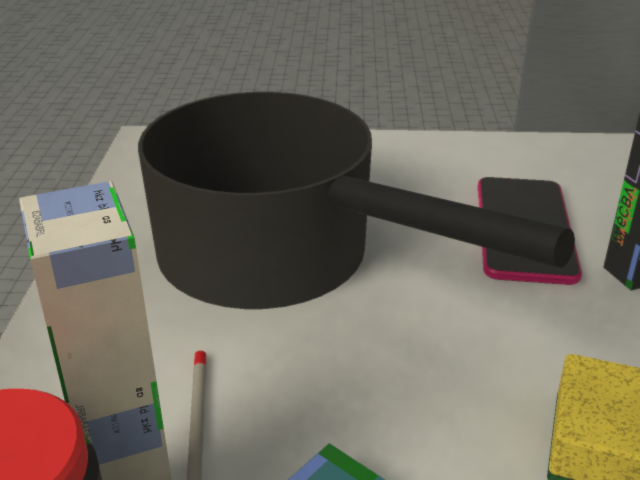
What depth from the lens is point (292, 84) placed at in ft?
10.826

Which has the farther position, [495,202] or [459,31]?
[459,31]

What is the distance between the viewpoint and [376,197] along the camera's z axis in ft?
1.658

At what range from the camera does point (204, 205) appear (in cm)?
52.5

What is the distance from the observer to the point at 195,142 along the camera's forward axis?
654 millimetres

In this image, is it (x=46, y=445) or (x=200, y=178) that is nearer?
(x=46, y=445)

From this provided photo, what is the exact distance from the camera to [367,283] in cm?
59.4

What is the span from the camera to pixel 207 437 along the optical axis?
46.8 cm

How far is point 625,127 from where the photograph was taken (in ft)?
8.766

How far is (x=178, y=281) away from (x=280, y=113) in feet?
0.563

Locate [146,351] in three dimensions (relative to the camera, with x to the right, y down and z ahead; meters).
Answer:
(-0.073, 0.047, 0.338)

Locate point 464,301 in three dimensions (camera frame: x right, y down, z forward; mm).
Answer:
(104, 44, 576)

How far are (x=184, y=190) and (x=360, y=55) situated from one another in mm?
3167

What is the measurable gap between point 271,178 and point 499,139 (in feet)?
0.811

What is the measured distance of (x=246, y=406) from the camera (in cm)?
48.9

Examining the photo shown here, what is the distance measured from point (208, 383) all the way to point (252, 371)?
0.029 m

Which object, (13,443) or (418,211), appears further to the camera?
(418,211)
